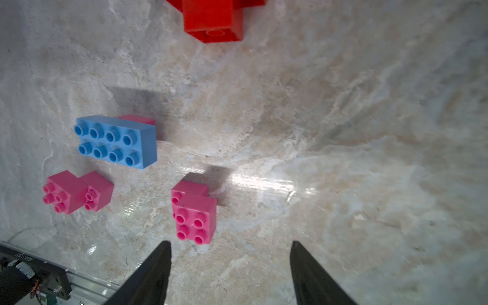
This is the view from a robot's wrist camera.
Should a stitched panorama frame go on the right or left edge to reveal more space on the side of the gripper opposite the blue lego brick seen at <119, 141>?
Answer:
Right
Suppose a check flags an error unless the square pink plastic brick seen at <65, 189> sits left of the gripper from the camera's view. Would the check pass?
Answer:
Yes
